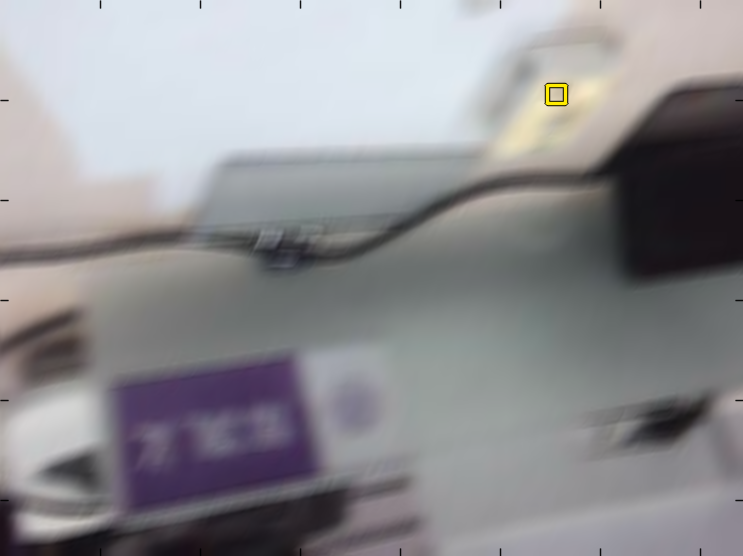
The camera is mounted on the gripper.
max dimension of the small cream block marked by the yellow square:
86mm.
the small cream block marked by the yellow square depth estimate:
536mm.
